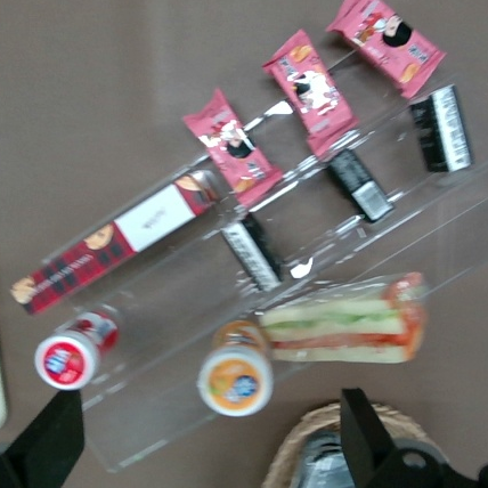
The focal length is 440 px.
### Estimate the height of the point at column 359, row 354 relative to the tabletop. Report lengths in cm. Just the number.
23.4

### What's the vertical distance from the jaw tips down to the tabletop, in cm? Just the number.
41.3

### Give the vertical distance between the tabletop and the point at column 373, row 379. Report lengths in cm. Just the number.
0.0

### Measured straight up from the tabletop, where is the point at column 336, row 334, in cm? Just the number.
21.9

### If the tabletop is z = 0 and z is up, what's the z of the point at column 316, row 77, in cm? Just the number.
6.7

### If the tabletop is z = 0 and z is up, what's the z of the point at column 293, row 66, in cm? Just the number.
6.5

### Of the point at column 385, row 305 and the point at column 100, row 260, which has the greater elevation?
point at column 385, row 305

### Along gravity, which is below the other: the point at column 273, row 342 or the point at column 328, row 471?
point at column 328, row 471

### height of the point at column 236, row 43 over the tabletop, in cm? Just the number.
0.0

